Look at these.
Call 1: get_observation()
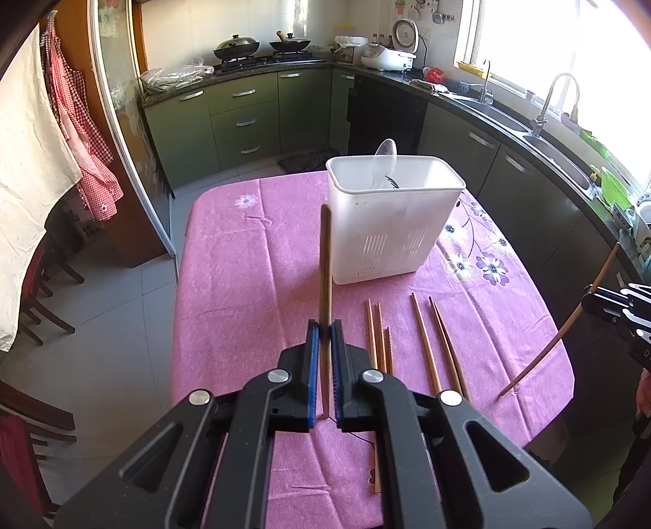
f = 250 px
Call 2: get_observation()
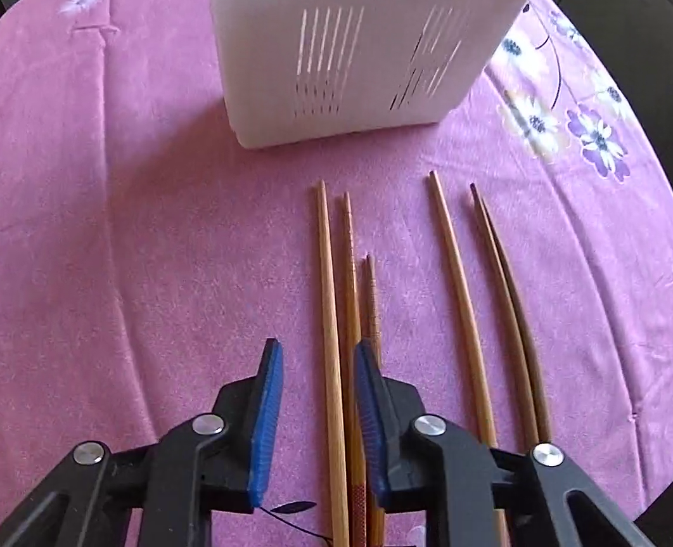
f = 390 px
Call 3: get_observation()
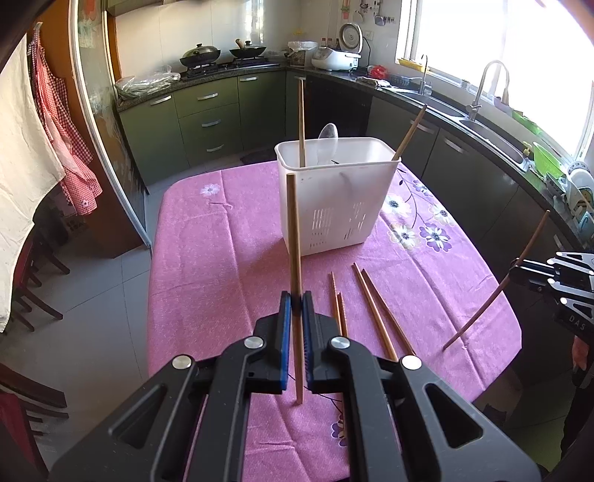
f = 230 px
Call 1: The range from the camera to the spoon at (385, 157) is 0.249 m.
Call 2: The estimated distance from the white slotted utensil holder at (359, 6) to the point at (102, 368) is 0.194 m.
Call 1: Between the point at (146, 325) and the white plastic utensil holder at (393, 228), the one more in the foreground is the white plastic utensil holder at (393, 228).
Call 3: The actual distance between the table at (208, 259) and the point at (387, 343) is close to 0.282 m.
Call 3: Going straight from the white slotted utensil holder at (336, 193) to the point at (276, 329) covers 0.195 m.
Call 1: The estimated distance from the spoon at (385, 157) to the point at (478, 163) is 0.845 m.
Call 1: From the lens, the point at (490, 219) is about 0.436 m away.
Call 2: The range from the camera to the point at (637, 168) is 0.257 m.
